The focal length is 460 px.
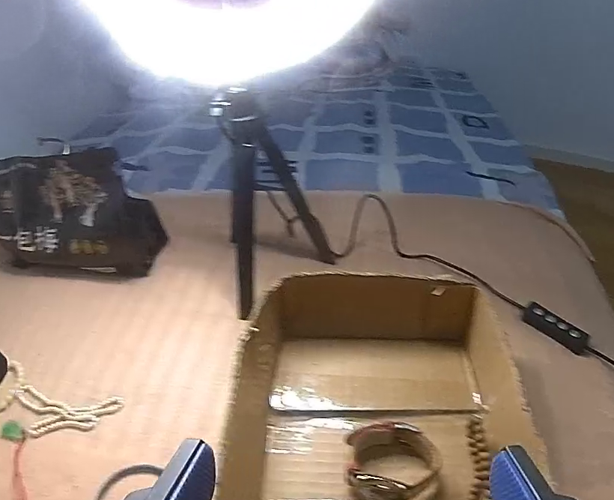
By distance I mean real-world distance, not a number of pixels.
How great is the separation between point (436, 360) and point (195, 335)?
8.34 inches

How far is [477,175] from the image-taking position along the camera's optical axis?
690 millimetres

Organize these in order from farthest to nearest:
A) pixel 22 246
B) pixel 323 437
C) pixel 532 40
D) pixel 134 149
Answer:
pixel 532 40 → pixel 134 149 → pixel 22 246 → pixel 323 437

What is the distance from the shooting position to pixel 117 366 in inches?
14.58

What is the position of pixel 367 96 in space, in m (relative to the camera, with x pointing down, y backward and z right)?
(-0.380, -1.081, 0.140)

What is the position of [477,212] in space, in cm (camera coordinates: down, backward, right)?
(-5.3, -57.1, 21.9)

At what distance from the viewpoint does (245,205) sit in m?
0.41

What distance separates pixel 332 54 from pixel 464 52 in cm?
64.8

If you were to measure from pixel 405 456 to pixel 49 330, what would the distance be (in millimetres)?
361

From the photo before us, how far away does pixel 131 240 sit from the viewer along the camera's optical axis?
1.491ft

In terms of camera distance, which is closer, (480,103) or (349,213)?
(349,213)

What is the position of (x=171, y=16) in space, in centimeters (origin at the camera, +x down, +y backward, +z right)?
(-19.6, -33.6, -11.4)

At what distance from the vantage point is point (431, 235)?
1.724 ft

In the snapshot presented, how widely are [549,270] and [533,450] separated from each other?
0.30m

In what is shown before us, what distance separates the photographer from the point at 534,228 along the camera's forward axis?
541 millimetres

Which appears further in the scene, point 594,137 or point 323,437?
point 594,137

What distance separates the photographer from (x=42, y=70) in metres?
0.86

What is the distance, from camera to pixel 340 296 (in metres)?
0.36

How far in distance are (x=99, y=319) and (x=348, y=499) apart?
299 mm

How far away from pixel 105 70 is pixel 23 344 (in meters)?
0.96

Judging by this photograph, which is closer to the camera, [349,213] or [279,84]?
[349,213]

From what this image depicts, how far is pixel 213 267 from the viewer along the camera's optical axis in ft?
1.60

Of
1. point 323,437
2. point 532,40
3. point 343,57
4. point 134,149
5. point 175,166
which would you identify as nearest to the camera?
point 323,437
